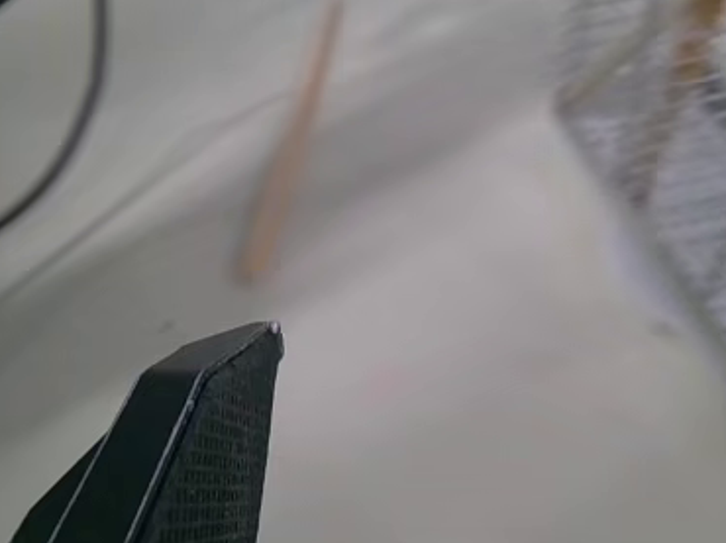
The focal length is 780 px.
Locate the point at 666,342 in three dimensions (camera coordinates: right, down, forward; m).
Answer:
(0.116, 0.027, 0.291)

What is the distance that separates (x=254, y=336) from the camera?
3.66 inches

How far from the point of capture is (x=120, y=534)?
0.060 m

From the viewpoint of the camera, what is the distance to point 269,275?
329 millimetres

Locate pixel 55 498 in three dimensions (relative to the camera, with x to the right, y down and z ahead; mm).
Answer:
(-25, 19, 63)

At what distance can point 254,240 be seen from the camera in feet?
1.126

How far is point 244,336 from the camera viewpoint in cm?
9.3

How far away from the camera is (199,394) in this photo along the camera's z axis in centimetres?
7.4

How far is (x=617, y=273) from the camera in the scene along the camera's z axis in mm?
321

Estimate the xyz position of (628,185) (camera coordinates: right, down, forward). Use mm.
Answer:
(120, -39, 346)

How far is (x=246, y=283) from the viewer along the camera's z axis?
12.82 inches

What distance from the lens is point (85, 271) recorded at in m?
0.336
